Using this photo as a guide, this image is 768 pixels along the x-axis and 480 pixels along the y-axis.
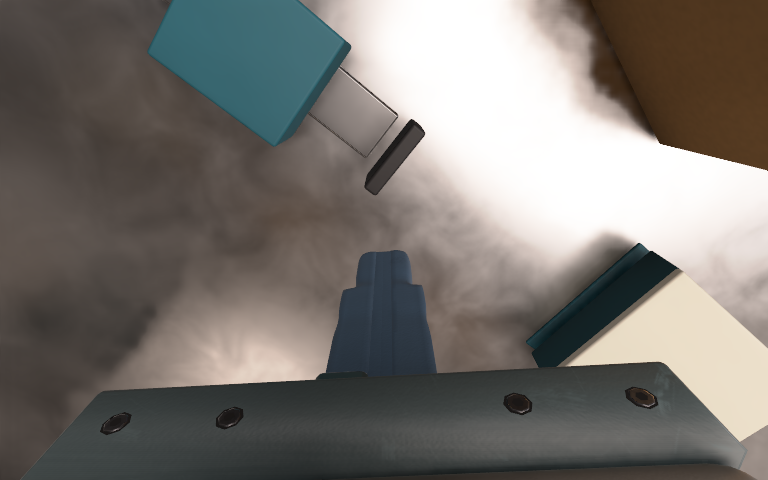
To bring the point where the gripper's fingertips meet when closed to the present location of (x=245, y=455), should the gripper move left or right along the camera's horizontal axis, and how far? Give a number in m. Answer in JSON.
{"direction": "left", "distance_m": 0.023}

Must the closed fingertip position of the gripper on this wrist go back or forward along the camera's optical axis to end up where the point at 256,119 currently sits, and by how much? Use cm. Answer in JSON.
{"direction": "forward", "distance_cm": 5.2}

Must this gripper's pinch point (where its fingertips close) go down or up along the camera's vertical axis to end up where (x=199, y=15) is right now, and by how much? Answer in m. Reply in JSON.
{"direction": "up", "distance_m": 0.127}

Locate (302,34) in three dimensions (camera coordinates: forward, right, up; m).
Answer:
(0.199, -0.042, 0.106)

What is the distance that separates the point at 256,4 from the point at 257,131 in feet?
0.204

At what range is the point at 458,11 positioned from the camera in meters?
0.260

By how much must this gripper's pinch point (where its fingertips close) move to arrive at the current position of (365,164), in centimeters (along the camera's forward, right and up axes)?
(13.7, -1.5, 7.2)

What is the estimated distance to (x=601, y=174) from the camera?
0.301m

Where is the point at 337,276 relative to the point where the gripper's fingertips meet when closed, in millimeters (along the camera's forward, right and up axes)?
(176, -41, -18)

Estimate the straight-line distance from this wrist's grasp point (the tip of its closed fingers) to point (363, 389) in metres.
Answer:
0.092

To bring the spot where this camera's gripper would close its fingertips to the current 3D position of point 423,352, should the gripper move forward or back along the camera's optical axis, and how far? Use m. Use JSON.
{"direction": "back", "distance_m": 0.064}

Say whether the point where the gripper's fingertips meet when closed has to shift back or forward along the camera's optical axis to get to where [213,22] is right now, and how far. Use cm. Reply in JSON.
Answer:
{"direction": "forward", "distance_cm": 3.4}

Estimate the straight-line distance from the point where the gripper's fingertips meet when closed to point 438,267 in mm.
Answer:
177

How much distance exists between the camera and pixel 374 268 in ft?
0.473

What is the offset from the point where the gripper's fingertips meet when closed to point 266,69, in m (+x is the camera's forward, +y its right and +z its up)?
(0.042, -0.063, 0.104)

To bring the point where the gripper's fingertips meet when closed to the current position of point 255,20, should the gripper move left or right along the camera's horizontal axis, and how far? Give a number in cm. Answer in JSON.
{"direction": "left", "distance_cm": 6.6}

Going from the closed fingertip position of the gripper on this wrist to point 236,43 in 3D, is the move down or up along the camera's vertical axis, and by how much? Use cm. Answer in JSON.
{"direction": "up", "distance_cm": 11.5}

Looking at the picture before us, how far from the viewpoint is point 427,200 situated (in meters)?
0.311

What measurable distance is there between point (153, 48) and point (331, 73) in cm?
9.3

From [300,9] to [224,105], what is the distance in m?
0.065
